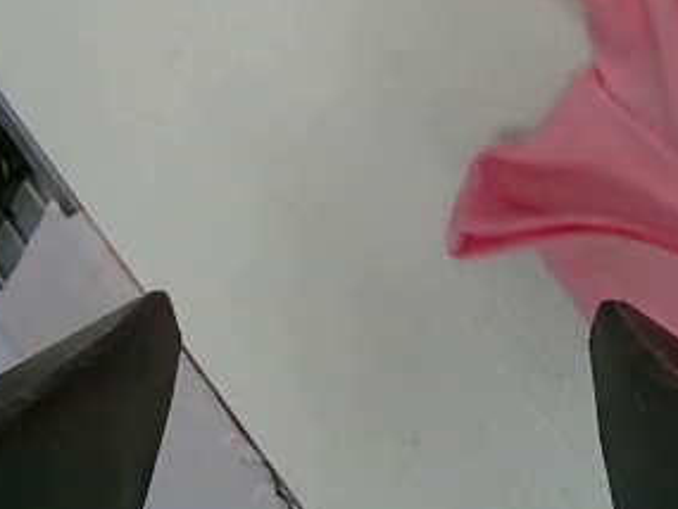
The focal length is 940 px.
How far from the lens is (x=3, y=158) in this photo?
1.386ft

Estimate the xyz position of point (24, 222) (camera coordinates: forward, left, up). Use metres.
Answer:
(0.431, 0.140, 0.015)

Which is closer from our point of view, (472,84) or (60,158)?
(472,84)

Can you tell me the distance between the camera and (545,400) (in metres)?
0.284

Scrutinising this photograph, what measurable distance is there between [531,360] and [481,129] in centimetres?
7.2

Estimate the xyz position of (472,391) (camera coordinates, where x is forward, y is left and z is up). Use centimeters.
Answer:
(30.1, -4.3, -4.4)

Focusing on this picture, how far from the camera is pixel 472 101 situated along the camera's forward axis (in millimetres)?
270

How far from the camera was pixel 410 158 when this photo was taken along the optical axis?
11.43 inches

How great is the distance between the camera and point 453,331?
0.299 meters

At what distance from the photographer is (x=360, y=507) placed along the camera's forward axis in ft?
1.143

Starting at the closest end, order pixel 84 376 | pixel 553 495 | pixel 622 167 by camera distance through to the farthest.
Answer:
1. pixel 84 376
2. pixel 622 167
3. pixel 553 495

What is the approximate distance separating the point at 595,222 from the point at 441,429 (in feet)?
0.333

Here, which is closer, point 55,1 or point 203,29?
point 203,29

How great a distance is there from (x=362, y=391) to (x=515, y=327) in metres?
0.070

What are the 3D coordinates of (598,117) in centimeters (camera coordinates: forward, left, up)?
(24.7, -7.0, 3.7)

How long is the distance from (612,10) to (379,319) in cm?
13.1

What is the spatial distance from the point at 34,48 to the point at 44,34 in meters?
0.010

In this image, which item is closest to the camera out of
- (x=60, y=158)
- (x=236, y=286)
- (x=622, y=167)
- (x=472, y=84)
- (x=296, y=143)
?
(x=622, y=167)

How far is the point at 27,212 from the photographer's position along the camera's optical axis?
1.404 feet

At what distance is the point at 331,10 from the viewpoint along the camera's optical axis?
0.961 feet

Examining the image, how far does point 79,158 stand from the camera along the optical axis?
393 mm

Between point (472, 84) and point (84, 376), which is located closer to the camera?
point (84, 376)

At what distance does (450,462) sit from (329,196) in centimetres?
9.9
